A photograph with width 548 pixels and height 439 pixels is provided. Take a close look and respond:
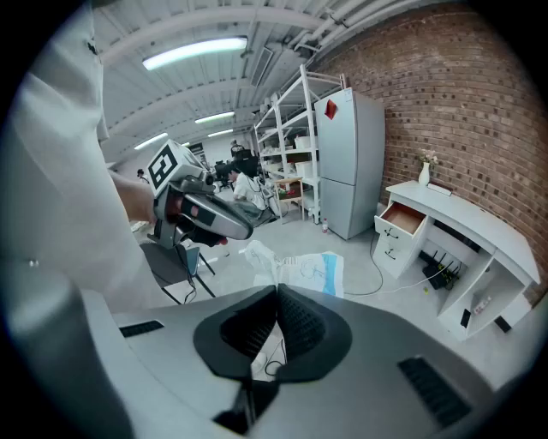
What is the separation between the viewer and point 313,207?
2091 mm

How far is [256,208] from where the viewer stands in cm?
219.4

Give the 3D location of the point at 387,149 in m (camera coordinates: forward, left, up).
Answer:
(1.222, -1.423, 0.863)

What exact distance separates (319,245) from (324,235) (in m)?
0.240

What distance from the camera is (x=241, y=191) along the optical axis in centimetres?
200.9

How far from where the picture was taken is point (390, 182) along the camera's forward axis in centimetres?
134.4

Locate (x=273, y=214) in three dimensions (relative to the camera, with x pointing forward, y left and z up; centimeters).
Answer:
(255.0, 2.2, 6.3)

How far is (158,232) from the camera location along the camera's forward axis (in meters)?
0.187

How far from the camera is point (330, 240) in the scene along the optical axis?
1.698 m

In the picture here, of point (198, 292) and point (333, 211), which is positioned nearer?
point (198, 292)

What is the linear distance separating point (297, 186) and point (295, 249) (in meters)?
1.172

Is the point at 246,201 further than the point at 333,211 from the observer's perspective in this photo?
Yes

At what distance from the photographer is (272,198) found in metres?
2.352

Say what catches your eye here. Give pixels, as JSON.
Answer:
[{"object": "bag", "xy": [295, 267]}]

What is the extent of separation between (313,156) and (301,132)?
1.496 meters

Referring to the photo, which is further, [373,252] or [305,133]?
[305,133]

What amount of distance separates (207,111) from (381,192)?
592.6 centimetres

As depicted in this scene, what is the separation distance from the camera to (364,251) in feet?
4.598
